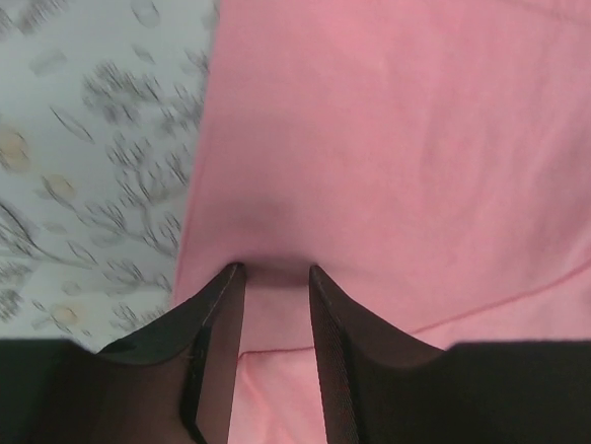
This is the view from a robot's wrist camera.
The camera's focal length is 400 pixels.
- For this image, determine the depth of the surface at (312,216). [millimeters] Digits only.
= 147
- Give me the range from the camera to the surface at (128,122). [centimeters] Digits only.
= 12.2
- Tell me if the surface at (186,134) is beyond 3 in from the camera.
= Yes.
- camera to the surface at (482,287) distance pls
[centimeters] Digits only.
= 17.0
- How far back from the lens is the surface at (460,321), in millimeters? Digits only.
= 178
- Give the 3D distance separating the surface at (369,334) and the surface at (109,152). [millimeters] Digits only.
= 98
